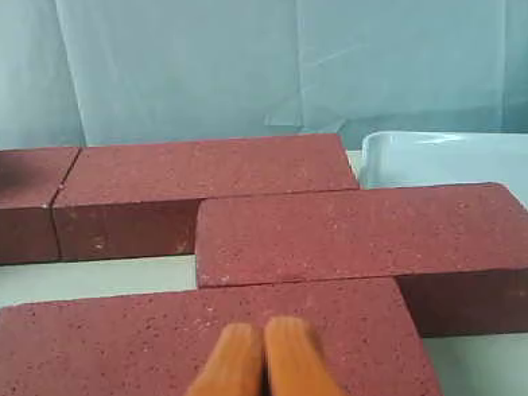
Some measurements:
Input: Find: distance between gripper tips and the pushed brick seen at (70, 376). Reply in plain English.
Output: That's about 9.8 inches.
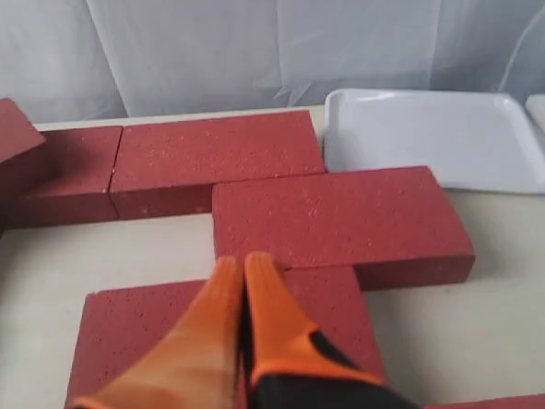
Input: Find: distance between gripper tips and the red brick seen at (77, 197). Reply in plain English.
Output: That's about 16.5 inches.
